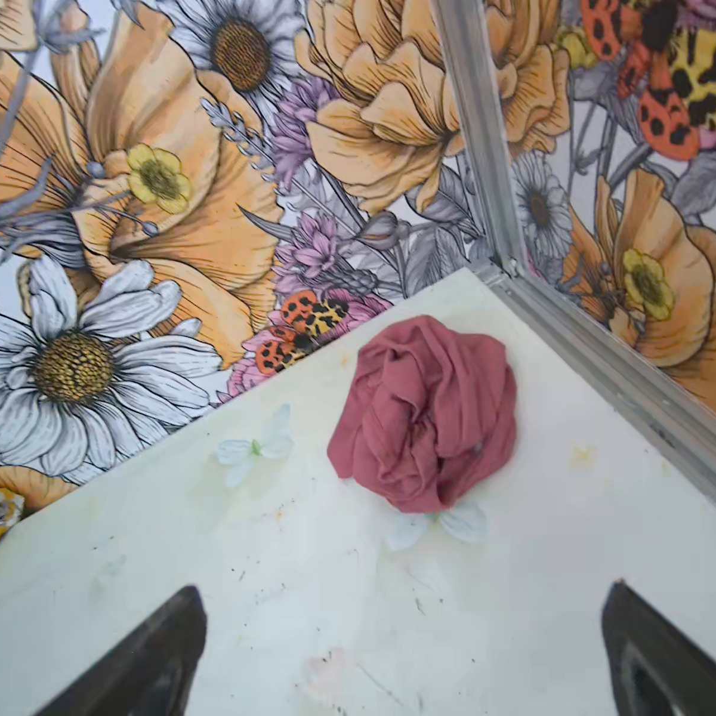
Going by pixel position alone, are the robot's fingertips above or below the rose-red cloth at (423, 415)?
below

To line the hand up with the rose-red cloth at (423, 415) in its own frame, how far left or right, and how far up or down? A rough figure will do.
1 inch to the right, 4 inches down

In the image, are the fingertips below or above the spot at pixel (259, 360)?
below

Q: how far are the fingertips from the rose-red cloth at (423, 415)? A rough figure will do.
roughly 10 inches

